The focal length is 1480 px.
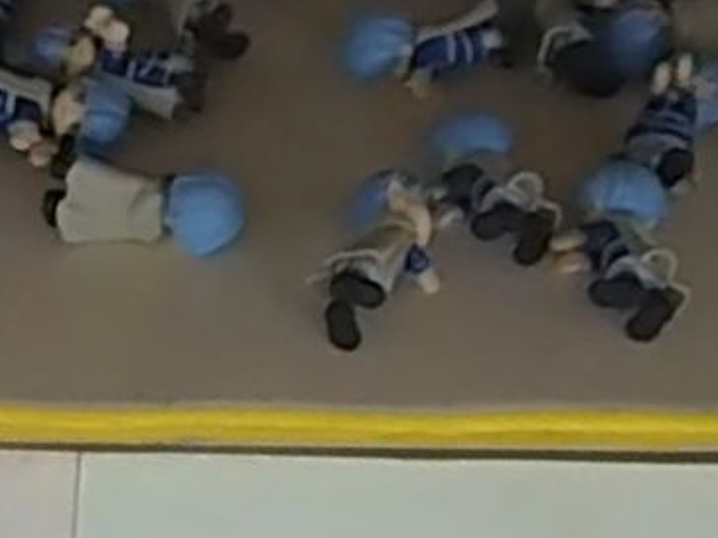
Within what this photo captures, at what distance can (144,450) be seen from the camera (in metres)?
0.430

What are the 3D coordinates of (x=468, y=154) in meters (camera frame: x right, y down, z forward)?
(0.036, -0.038, 0.491)

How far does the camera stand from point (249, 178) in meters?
0.498

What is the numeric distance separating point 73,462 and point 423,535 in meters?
0.103

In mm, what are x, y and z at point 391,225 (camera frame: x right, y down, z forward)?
(10, -13, 453)

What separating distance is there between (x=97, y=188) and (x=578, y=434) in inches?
6.49

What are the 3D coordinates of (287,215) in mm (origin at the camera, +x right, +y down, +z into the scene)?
(-24, -18, 488)

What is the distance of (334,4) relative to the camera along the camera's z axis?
1.850ft

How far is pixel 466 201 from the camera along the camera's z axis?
0.485 m

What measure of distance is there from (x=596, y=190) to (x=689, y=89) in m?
0.059

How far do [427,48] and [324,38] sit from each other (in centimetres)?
4.1

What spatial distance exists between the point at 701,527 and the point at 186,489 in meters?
0.148

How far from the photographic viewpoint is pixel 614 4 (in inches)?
21.21

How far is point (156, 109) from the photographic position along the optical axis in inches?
19.82

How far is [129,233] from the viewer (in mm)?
467

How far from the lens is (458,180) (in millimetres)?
488

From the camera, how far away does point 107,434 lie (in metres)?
0.432

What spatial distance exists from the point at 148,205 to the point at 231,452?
0.086 m
